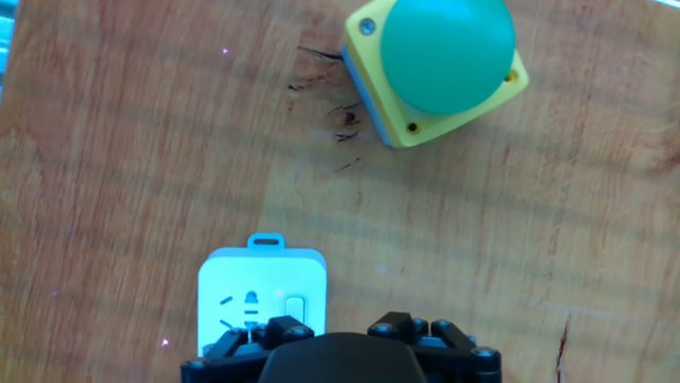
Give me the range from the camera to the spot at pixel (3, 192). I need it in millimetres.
289 millimetres.

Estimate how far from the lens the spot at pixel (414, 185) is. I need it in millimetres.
309 millimetres.

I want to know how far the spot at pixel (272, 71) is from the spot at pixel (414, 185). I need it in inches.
4.5 inches.

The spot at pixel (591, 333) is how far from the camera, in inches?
12.9 inches.

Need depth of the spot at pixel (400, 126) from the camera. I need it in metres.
0.239 metres.

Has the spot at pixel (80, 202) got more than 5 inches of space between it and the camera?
Yes.

